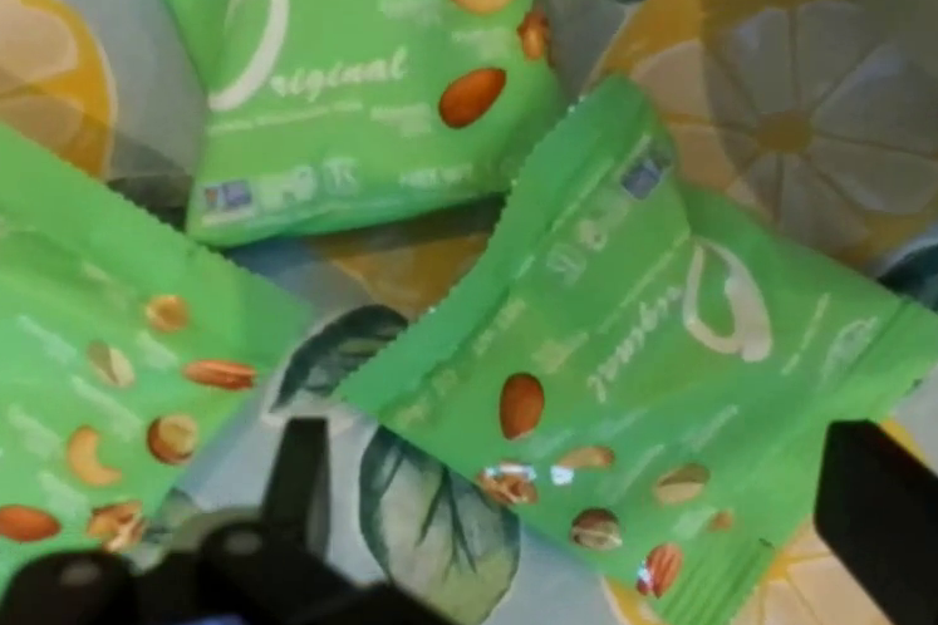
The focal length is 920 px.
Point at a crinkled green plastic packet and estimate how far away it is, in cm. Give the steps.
Position in the image: (361, 20)
Edge pixels: (195, 65), (538, 11)
Size in pixels = sqrt((538 - 195)^2 + (65 - 11)^2) = 347 px
True size: about 7.1 cm
Depth = focal length * true size / size in pixels = 920 * 7.1 / 347 = 18.8 cm
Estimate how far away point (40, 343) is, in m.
0.18
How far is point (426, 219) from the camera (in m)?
0.20
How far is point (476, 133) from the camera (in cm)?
18.3
